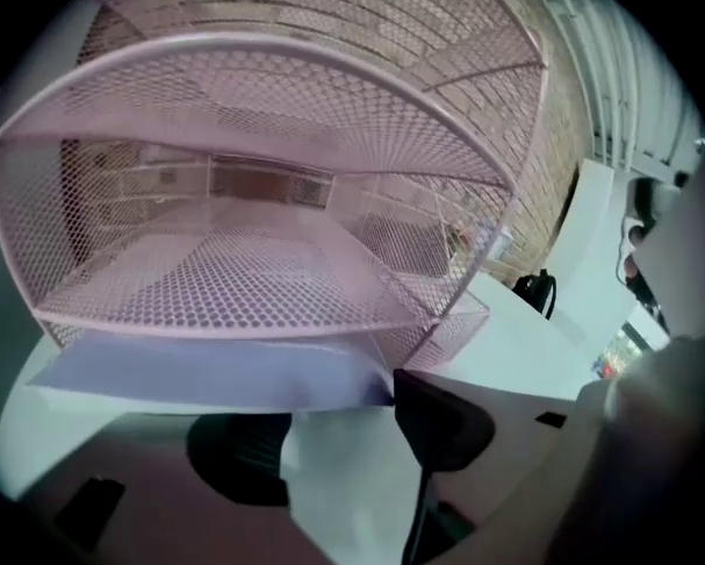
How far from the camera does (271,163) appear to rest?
0.259m

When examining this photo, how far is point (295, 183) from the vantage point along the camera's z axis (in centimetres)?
29.3

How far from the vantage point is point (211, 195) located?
0.246 metres

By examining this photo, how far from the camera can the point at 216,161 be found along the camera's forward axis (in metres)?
0.218

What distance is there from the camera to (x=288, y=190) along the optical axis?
0.969 ft

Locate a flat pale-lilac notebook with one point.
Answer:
(204, 378)

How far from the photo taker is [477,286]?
49.2 centimetres

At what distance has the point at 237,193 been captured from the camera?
26.5 centimetres
